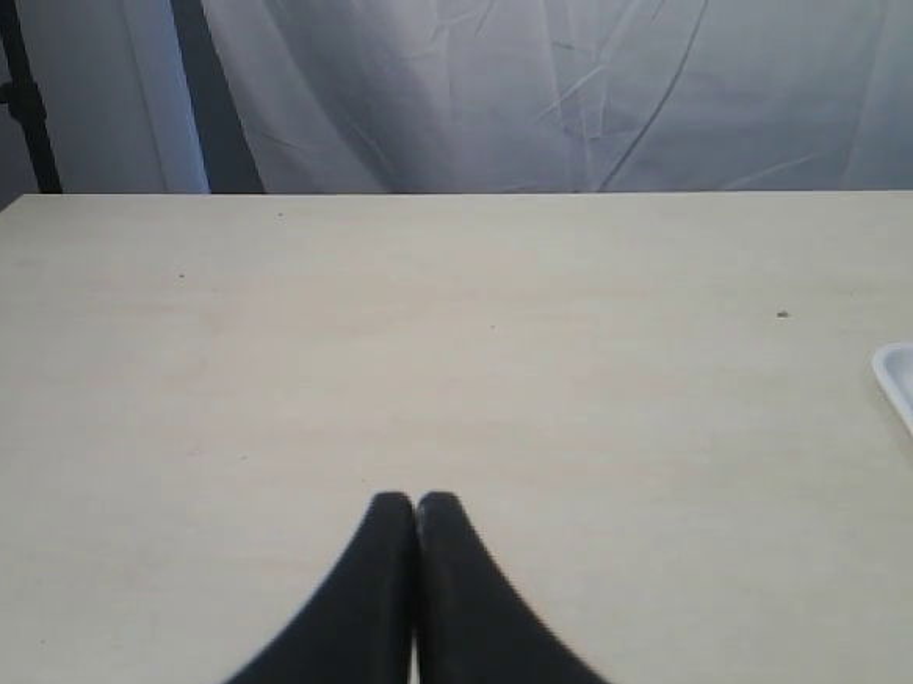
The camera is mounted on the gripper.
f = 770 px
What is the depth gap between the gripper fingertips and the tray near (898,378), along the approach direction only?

around 28.3 cm

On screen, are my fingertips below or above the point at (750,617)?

above

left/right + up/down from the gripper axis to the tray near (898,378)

right 26.0 cm / down 9.3 cm

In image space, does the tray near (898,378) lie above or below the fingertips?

above

